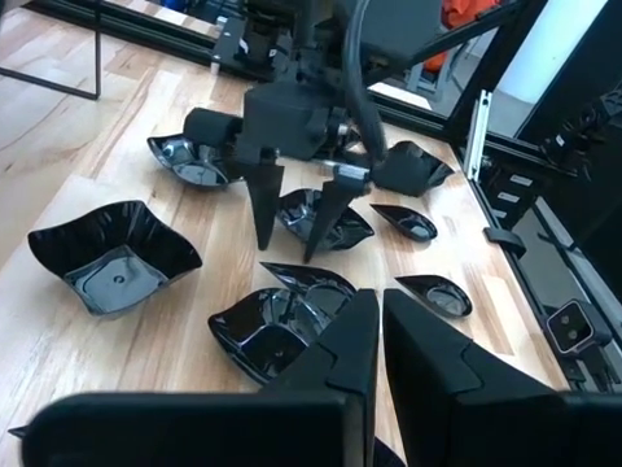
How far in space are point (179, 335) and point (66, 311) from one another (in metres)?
0.08

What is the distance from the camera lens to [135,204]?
348mm

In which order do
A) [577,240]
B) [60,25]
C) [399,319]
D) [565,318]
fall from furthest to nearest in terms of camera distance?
[577,240], [60,25], [565,318], [399,319]

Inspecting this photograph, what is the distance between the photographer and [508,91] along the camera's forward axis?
11.011ft

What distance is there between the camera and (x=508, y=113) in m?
3.24

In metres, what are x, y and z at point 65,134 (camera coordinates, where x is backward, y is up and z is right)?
(-0.442, 0.100, -0.247)

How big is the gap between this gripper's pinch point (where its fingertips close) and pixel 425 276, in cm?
33.9

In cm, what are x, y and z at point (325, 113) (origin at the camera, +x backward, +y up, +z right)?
(-28.2, 8.0, 1.0)

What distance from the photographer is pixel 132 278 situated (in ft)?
1.10

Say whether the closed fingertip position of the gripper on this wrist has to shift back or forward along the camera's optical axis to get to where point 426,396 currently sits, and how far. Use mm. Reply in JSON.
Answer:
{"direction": "back", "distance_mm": 40}

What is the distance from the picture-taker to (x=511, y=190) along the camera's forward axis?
31.28 inches

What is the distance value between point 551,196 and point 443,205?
2.42 m

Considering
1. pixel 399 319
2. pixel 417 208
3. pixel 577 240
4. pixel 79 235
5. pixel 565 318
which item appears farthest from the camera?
pixel 577 240

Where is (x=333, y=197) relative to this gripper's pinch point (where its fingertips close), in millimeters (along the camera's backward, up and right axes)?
(-212, 47, -1)

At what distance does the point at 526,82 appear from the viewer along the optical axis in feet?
10.54

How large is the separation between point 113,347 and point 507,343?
355mm

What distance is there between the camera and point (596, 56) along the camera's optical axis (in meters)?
2.42

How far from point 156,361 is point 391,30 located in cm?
25.9

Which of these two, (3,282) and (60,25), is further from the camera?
(60,25)

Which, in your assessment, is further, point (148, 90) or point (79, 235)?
point (148, 90)

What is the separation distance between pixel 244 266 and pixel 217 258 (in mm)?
25

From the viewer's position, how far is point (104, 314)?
0.996ft

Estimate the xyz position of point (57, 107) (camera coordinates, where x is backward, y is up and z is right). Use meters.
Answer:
(-0.470, 0.136, -0.271)

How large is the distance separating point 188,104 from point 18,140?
0.20 meters

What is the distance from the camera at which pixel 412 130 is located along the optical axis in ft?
2.38

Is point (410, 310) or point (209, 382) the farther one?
point (209, 382)

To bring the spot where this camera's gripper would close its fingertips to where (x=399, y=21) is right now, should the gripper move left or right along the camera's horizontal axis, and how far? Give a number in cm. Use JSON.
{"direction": "right", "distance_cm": 3.1}
